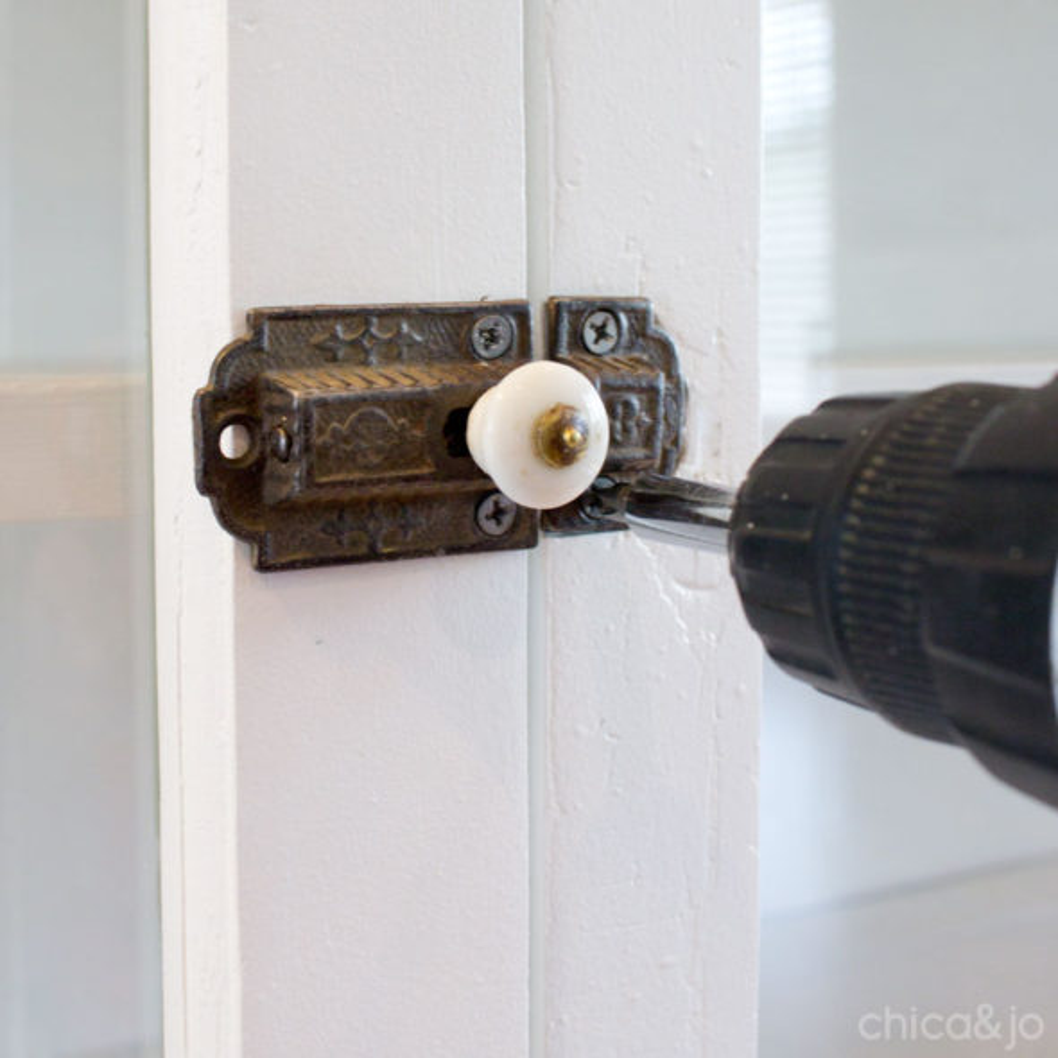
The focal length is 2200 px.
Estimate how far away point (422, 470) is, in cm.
32.5
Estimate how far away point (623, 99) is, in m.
0.34
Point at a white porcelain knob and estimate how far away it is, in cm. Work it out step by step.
Location: (540, 434)
Edge pixels: (537, 508), (544, 361)
Apparent span = sqrt((544 - 537)^2 + (508 - 361)^2) = 147 px
Physical span ≈ 2.1 cm
Depth = focal length * physical span / apparent span = 2200 * 2.1 / 147 = 31.4 cm
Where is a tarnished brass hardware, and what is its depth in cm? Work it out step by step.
Location: (398, 424)
Edge pixels: (198, 459), (678, 377)
Apparent span = sqrt((678 - 198)^2 + (459 - 377)^2) = 487 px
Physical span ≈ 7.2 cm
Depth = focal length * physical span / apparent span = 2200 * 7.2 / 487 = 32.5 cm
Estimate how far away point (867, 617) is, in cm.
26.3
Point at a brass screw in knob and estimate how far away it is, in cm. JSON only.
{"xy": [562, 434], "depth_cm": 31.7}
